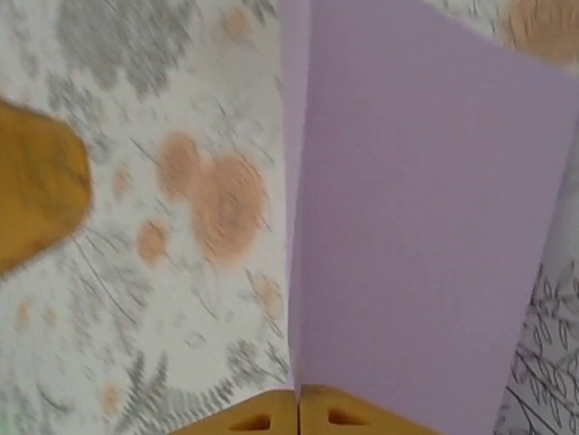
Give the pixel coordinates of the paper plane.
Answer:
[423,224]

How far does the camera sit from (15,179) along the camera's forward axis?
0.156 meters

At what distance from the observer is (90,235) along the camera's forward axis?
341 mm

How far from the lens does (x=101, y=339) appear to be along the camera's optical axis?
12.70 inches

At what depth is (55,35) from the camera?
1.309 ft

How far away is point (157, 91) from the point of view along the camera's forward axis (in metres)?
0.306

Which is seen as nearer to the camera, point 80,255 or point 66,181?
point 66,181

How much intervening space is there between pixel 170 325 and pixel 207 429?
207mm

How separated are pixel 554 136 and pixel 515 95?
18 millimetres

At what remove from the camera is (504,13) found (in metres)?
0.178

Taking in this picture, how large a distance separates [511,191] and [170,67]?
197 millimetres

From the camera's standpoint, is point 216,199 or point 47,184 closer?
point 47,184

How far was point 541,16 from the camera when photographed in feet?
0.557

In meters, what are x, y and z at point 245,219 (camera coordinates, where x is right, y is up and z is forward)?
(-0.017, -0.001, 0.251)

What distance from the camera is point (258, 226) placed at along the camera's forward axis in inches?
9.66

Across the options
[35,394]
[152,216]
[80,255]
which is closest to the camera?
[152,216]

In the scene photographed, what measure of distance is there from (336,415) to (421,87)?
74 mm

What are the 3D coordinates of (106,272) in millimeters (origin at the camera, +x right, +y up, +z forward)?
(-94, -28, 325)
